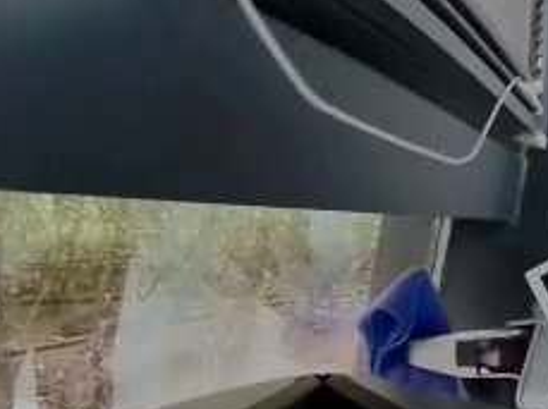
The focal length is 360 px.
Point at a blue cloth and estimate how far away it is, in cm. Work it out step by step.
Location: (410, 309)
Edges: (364, 344), (449, 330)
Size in pixels = √((449 − 364)² + (344 − 330)²) = 86 px
Physical size ≈ 7.3 cm
Depth = focal length × physical size / size in pixels = 360 × 7.3 / 86 = 30.6 cm
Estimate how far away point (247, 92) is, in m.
0.111
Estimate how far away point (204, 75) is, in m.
0.100
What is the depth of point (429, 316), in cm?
29.0
